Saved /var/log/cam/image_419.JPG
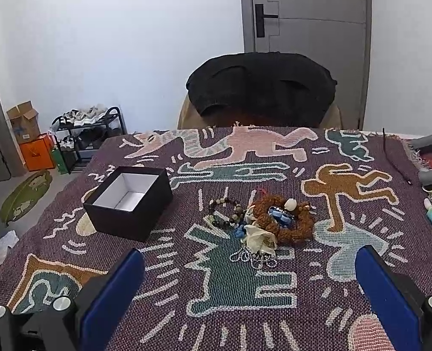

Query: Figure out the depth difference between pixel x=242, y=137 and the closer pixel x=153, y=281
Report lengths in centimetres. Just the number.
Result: 29.3
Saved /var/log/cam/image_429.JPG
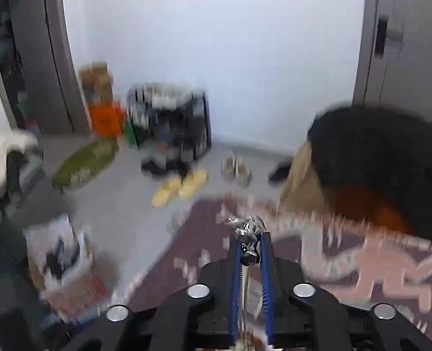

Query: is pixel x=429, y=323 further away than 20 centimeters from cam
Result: yes
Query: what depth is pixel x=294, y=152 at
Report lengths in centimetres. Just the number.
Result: 185.4
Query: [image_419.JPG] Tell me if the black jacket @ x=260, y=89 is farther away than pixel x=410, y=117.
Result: no
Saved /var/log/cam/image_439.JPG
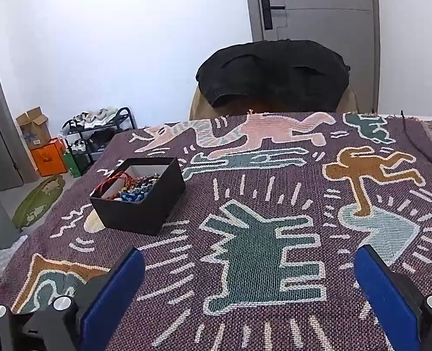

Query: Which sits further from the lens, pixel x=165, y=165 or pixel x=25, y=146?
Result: pixel x=25, y=146
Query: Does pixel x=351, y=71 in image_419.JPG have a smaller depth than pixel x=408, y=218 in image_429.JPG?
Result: no
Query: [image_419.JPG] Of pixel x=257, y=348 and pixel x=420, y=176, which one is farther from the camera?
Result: pixel x=420, y=176
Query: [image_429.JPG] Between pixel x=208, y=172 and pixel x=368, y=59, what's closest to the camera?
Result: pixel x=368, y=59
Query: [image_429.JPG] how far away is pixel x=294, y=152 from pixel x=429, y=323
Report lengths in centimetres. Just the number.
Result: 164.1
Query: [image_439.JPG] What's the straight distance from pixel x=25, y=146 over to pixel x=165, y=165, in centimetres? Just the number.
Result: 268.8
